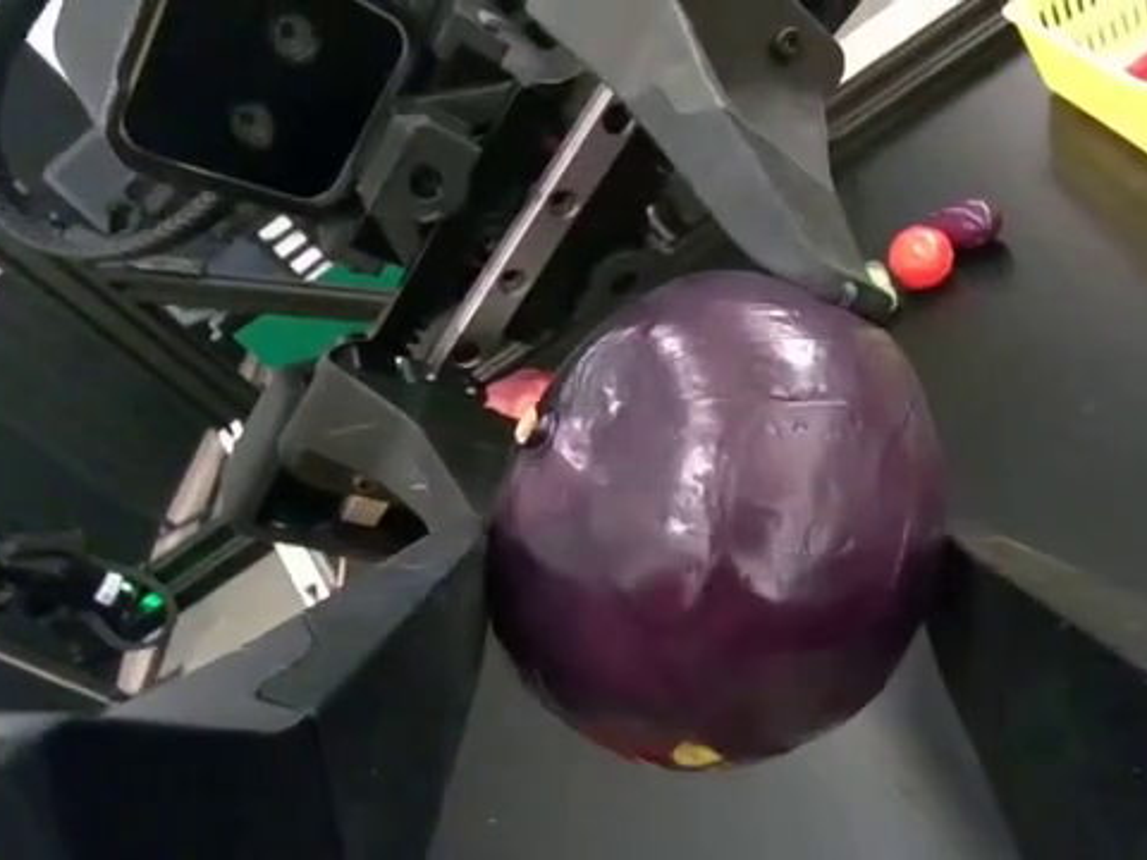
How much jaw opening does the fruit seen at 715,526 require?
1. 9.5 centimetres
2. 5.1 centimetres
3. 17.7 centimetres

2

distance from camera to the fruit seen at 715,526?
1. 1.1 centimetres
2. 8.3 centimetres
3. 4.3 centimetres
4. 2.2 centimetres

2

